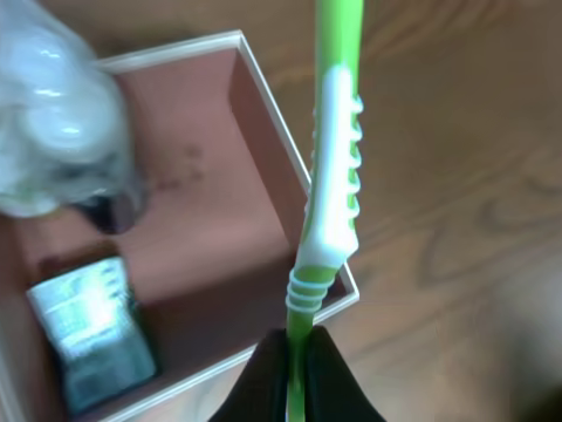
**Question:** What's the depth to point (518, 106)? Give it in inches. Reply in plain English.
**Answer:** Looking through the camera, point (518, 106) is about 16.5 in away.

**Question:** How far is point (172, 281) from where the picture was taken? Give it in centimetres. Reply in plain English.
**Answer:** From the viewpoint of this photo, point (172, 281) is 29.5 cm away.

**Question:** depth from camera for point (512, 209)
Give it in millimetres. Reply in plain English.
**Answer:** Point (512, 209) has a depth from the camera of 387 mm.

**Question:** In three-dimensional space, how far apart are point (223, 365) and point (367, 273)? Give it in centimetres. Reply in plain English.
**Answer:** distance from point (223, 365) to point (367, 273) is roughly 17.0 cm

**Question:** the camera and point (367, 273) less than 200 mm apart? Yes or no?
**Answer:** No

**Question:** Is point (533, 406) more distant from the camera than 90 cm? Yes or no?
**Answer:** No

